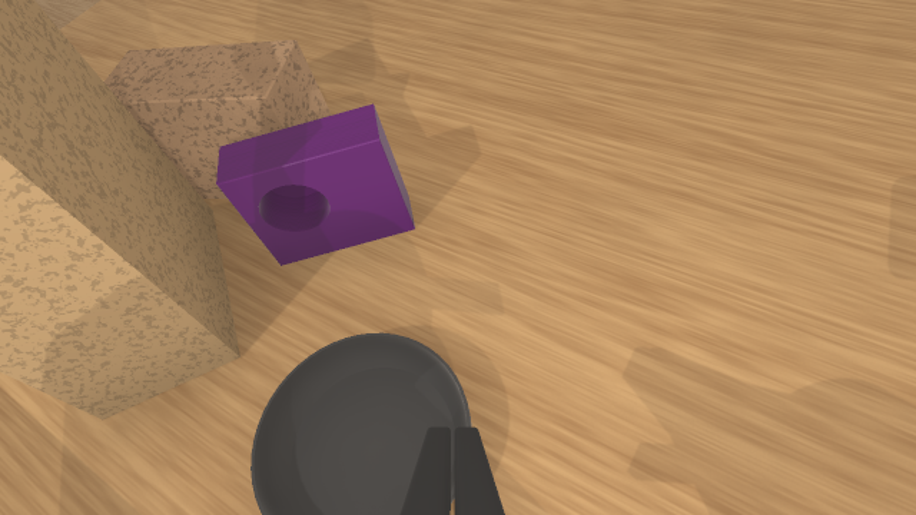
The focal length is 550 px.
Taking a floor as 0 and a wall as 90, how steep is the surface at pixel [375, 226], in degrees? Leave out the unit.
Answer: 90
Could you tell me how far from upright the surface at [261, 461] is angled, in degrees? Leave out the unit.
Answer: 12
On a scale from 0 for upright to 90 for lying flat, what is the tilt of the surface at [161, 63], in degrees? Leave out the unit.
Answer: 90
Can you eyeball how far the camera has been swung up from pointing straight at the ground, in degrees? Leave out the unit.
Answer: 36
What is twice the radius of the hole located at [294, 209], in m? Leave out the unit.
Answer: 0.031
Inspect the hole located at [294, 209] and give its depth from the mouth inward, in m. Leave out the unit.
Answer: 0.023
